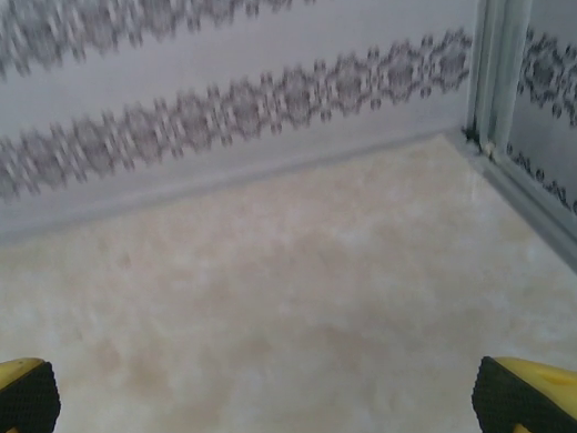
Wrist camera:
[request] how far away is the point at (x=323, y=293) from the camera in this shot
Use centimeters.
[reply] Its depth is about 36.4 centimeters.
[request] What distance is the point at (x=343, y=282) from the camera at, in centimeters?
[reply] The point at (x=343, y=282) sits about 37.1 centimeters away.
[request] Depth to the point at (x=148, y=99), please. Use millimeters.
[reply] I'd estimate 462 millimeters.
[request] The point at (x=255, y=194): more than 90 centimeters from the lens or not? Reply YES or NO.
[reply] NO
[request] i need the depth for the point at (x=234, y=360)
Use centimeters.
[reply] The point at (x=234, y=360) sits about 32.8 centimeters away.
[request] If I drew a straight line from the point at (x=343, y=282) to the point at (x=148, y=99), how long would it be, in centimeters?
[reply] ~28.4 centimeters
